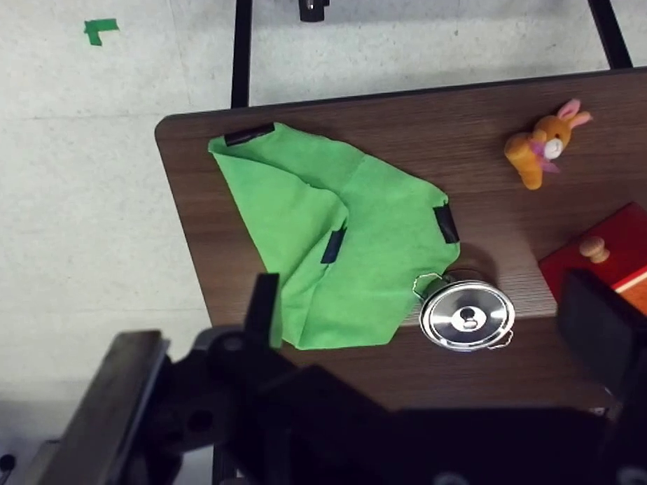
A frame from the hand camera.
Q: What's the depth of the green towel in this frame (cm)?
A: Approximately 51.4 centimeters.
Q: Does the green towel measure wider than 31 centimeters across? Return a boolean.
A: false
